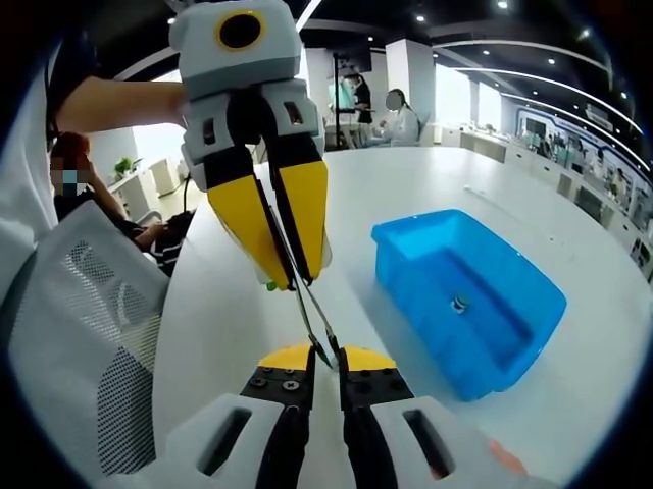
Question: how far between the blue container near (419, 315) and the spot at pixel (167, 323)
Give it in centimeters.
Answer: Approximately 23.7 cm.

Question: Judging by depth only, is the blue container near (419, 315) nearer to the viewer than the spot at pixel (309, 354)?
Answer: nope

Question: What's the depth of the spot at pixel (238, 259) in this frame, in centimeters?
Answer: I'd say 25.0 cm.

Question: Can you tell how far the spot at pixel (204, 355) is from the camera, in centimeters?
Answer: About 14.5 cm from the camera.

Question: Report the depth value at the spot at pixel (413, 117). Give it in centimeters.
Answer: Its depth is about 169.0 cm.

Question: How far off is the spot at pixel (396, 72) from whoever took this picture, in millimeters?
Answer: About 2913 mm from the camera.

